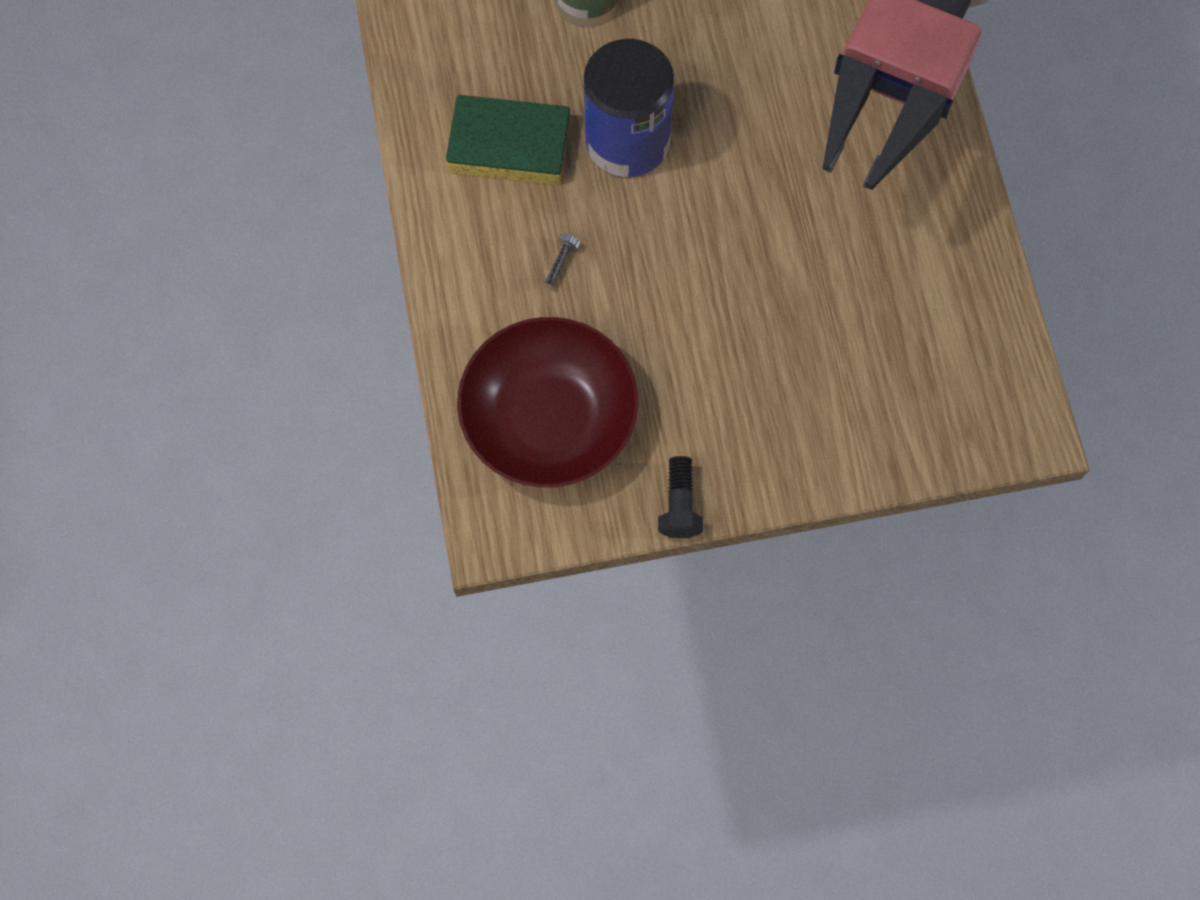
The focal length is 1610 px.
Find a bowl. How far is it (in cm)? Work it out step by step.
Pixel: (547, 402)
Endpoints: (457, 402), (637, 402)
Span in pixels = 637 − 457 = 180 px
Actual span ≈ 14.6 cm
Distance = focal length × actual span ÷ span in pixels = 1610 × 14.6 ÷ 180 = 130.6 cm
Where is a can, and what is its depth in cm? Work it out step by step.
Pixel: (628, 107)
Endpoints: (628, 39), (628, 176)
Span in pixels = 176 − 39 = 137 px
Actual span ≈ 12.1 cm
Distance = focal length × actual span ÷ span in pixels = 1610 × 12.1 ÷ 137 = 142.2 cm
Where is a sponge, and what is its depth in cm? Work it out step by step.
Pixel: (508, 139)
Endpoints: (450, 133), (566, 145)
Span in pixels = √((566 − 450)² + (145 − 133)²) = 117 px
Actual span ≈ 10.0 cm
Distance = focal length × actual span ÷ span in pixels = 1610 × 10.0 ÷ 117 = 137.6 cm
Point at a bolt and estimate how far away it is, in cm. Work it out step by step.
Pixel: (680, 502)
Endpoints: (680, 456), (680, 537)
Span in pixels = 537 − 456 = 81 px
Actual span ≈ 6.7 cm
Distance = focal length × actual span ÷ span in pixels = 1610 × 6.7 ÷ 81 = 133.2 cm
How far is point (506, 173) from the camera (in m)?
1.392
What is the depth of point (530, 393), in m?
1.338
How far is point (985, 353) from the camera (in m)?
1.350
